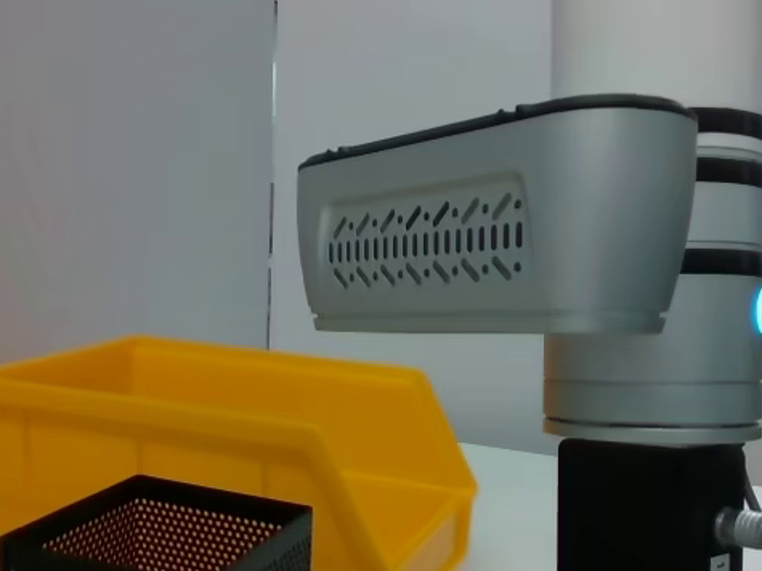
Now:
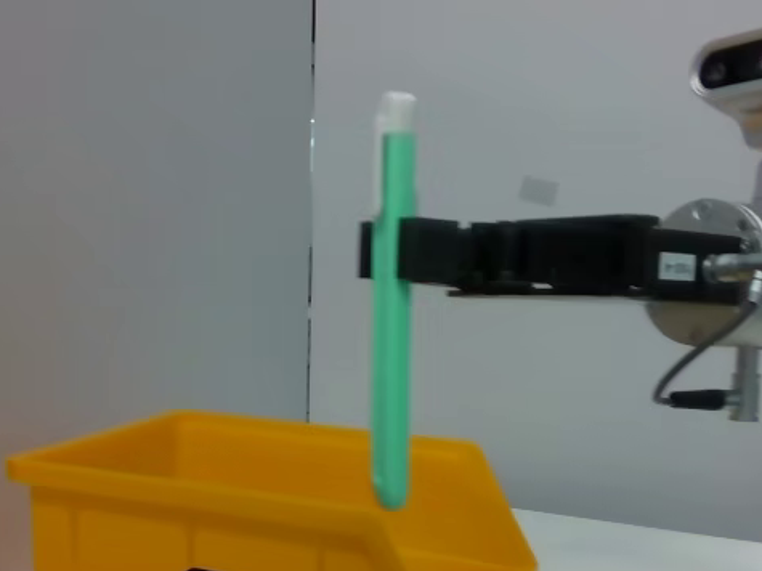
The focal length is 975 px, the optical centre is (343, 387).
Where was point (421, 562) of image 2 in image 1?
[365, 483]
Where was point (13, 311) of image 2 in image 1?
out of view
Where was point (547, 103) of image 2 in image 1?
[508, 42]
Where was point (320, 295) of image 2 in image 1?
[279, 231]
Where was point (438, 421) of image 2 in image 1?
[394, 357]
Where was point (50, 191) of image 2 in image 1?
[5, 113]
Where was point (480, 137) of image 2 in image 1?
[441, 74]
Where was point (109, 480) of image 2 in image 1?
[61, 395]
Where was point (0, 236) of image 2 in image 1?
out of view
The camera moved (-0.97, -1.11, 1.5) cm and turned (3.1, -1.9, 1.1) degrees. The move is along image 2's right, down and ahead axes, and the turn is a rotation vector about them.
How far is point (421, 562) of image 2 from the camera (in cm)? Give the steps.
Same point in image 1: (365, 483)
Lens distortion: small
Corrected for the turn = (365, 483) rotated by (-3.1, 1.9, -1.1) degrees = (400, 536)
Shift in y = 536 - 562 = -26 px
Pixels from centre = 536 - 387 = 149 px
Depth = (focal length * move down - pixels from centre * move ahead) / shift = (975 * (-1.11) - 149 * 1.5) / (-26) = (-1082.25 - 223.5) / (-26) = -1305.75 / (-26) = 50.2 cm
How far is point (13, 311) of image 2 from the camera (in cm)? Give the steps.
Same point in image 1: out of view, so can't triangulate
Depth: about 54.3 cm
